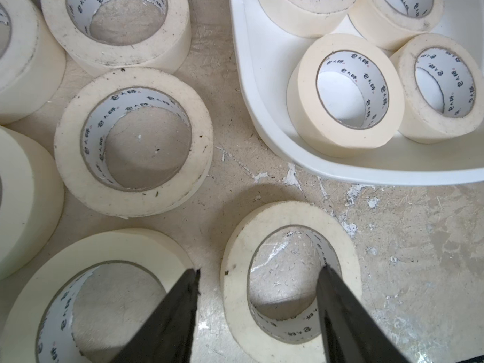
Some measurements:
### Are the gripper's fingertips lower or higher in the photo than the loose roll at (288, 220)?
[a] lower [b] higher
a

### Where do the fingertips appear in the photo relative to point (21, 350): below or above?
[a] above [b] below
a

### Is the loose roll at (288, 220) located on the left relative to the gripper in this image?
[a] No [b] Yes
a

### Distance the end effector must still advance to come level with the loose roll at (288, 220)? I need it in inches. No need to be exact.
3 inches

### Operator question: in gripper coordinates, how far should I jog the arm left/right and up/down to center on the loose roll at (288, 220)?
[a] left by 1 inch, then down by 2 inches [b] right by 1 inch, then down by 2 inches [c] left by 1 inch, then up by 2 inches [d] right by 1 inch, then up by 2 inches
b

